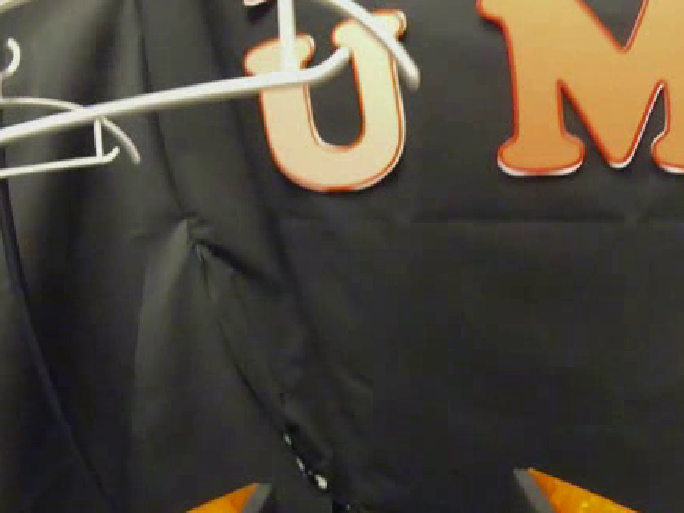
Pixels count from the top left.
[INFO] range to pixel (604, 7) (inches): 21.5
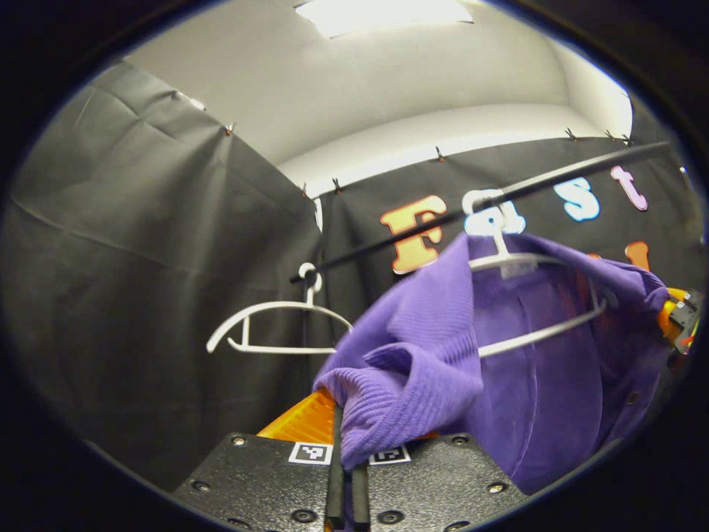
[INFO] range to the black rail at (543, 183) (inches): 7.4
